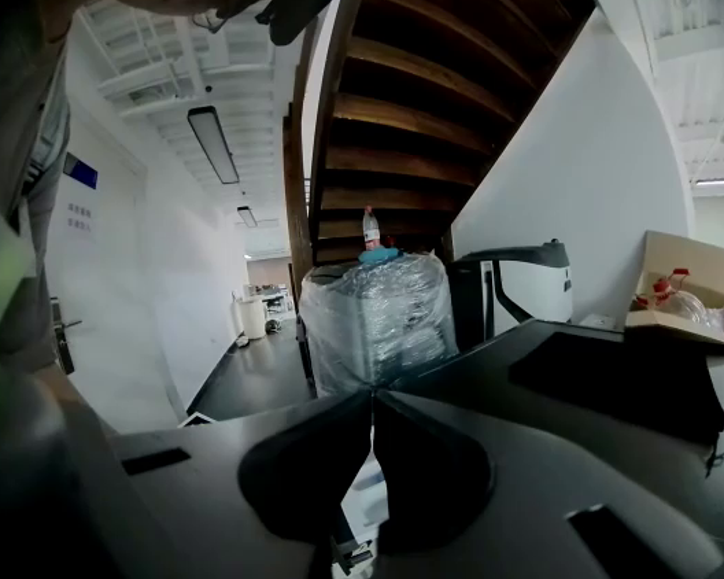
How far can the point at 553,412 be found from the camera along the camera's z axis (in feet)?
0.602

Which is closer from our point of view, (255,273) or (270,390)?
(270,390)

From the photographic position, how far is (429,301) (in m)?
0.698

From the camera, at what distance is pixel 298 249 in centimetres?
145.4

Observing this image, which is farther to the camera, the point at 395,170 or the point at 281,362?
the point at 281,362

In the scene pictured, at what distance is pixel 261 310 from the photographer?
4026 millimetres

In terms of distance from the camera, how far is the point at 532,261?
2.558ft

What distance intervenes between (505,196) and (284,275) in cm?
607.1

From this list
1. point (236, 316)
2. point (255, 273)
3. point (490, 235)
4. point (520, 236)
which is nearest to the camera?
point (520, 236)

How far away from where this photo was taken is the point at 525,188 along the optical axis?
3.502 feet

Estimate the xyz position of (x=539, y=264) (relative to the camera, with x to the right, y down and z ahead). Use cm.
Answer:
(81.0, -12.1, 75.9)

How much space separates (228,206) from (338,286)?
13.184 feet

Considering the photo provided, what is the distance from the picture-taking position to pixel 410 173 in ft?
3.896

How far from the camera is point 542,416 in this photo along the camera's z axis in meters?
0.186

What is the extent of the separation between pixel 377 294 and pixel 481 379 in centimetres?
39.5

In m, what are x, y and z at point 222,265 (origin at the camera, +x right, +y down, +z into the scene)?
(-2.567, -0.448, 3.444)

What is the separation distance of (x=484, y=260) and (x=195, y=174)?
3.335 metres

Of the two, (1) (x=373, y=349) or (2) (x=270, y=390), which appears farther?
(2) (x=270, y=390)

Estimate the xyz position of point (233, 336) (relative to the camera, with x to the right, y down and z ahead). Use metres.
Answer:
(-2.372, 0.860, 3.461)

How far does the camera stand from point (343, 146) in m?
1.026

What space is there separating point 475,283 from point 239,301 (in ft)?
13.906

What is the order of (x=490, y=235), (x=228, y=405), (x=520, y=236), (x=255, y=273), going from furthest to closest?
(x=255, y=273) > (x=228, y=405) > (x=490, y=235) > (x=520, y=236)

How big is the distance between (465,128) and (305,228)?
128.6 cm
